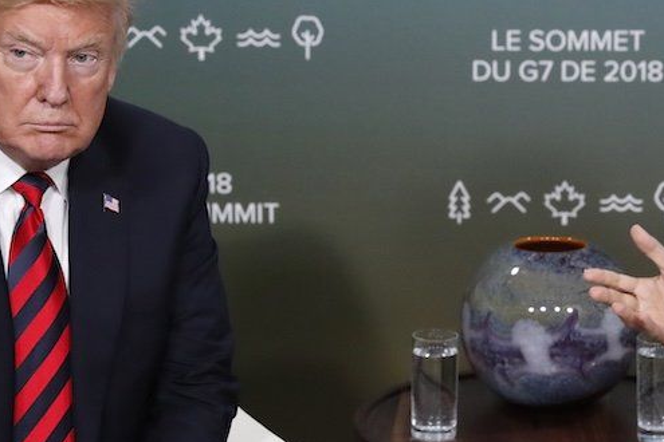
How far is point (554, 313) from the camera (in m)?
2.79
